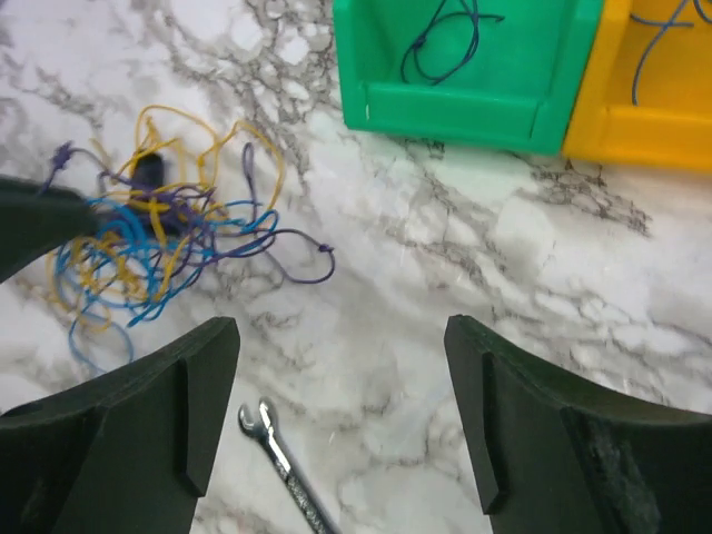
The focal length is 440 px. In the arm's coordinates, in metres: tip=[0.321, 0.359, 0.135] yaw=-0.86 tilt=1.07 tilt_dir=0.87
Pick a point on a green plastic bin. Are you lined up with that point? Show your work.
Green plastic bin: at (510, 99)
Where the gripper would land if it went straight down: (403, 336)
Gap right in the picture ≈ 0.067 m
Gap up in the picture ≈ 0.114 m
Picture right, in the arm's axes = (cos(yaw), sin(yaw)) = (cos(-0.86), sin(-0.86)) = (0.652, -0.758)
Picture up, in the arm's axes = (-sin(yaw), cos(yaw)) = (0.758, 0.652)
Move = gap right × picture right + gap up × picture up = 0.067 × (0.652, -0.758) + 0.114 × (0.758, 0.652) = (0.130, 0.024) m
New position = tip + move = (0.321, 0.359) + (0.130, 0.024) = (0.451, 0.383) m
Distance to move = √(0.130² + 0.024²) = 0.132 m
Lined up (within 0.02 m)? 0.132 ≥ 0.02, so no
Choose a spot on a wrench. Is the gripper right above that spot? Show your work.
Wrench: at (263, 431)
Where the gripper would land if it went straight down: (403, 336)
Gap right in the picture ≈ -0.091 m
Gap up in the picture ≈ -0.058 m
Picture right, in the arm's axes = (cos(yaw), sin(yaw)) = (cos(-0.86), sin(-0.86)) = (0.652, -0.758)
Picture up, in the arm's axes = (-sin(yaw), cos(yaw)) = (0.758, 0.652)
Move = gap right × picture right + gap up × picture up = -0.091 × (0.652, -0.758) + (-0.058) × (0.758, 0.652) = (-0.103, 0.031) m
New position = tip + move = (0.321, 0.359) + (-0.103, 0.031) = (0.218, 0.390) m
Distance to move = √((-0.103)² + 0.031²) = 0.108 m
Lined up (within 0.02 m)? 0.108 ≥ 0.02, so no
